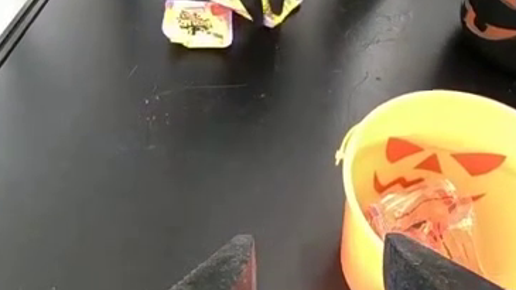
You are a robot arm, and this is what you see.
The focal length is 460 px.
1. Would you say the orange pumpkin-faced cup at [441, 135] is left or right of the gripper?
Right!
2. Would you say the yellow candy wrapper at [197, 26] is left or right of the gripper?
Left!
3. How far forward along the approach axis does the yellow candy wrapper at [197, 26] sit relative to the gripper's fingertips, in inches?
Something like 16.4 in.
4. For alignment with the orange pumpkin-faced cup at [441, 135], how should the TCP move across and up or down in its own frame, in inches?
Shift 4.3 in to the right and 1.0 in down.
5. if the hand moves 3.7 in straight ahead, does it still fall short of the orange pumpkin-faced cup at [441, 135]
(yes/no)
yes
